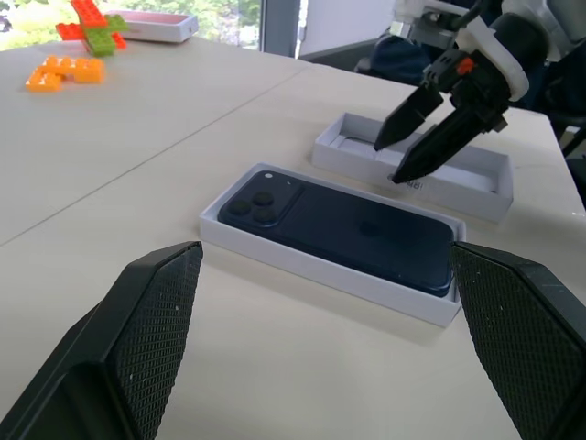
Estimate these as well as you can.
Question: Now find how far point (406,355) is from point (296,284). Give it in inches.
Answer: ~2.9 inches

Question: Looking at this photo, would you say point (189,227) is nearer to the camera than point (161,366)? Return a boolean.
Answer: false

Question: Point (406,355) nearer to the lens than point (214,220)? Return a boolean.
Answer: true

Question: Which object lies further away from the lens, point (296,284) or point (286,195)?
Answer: point (286,195)

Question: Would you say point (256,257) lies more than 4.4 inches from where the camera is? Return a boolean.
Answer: true

